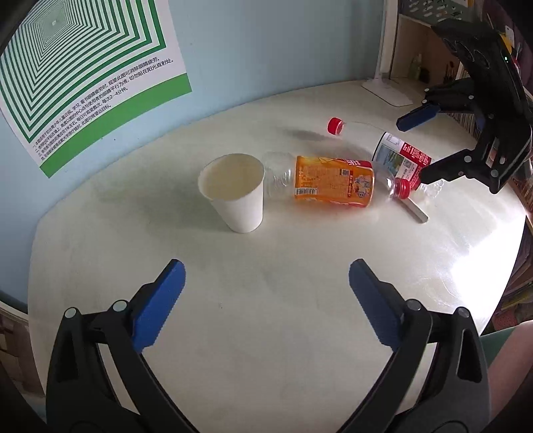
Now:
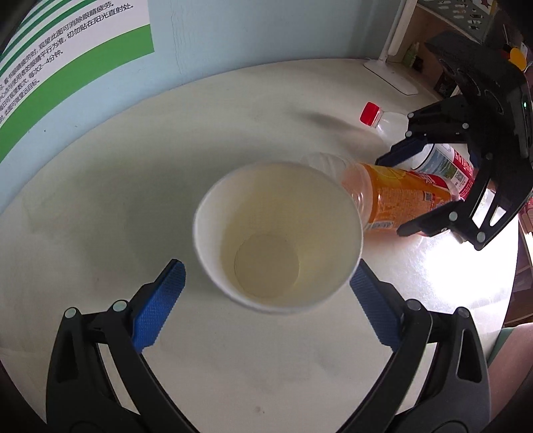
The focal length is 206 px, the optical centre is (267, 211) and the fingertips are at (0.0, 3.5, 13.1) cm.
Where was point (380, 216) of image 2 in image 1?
[304, 184]
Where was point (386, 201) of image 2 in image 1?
[307, 174]
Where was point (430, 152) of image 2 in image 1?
[377, 147]
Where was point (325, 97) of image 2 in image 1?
[311, 118]
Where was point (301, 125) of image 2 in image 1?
[286, 139]
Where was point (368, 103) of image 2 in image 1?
[333, 117]
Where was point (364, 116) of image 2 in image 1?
[330, 127]
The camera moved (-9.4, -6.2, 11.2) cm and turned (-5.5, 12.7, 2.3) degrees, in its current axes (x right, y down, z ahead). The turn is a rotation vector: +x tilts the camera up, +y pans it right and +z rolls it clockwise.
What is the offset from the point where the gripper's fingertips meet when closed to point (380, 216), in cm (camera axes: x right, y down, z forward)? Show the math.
Match in image 1: (304, 184)
Lens distortion: too large to triangulate
Depth ≈ 13.5 cm
Right of the camera ≈ 8.4 cm
Down from the camera ≈ 0.4 cm
From the fingertips = (right, down, depth) - fingertips = (8.4, 0.4, 13.5) - (0.0, 3.5, 13.1) = (8.4, -3.1, 0.4) cm
Between the fingers? no
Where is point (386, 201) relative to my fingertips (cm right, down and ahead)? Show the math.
Match in image 1: (307, 174)
Lens distortion: too large to triangulate
Depth ≈ 13.1 cm
Right of the camera ≈ 8.6 cm
Down from the camera ≈ -0.8 cm
From the fingertips = (right, down, depth) - fingertips = (8.6, -0.8, 13.1) - (0.0, 3.5, 13.1) = (8.6, -4.3, 0.0) cm
Between the fingers? no
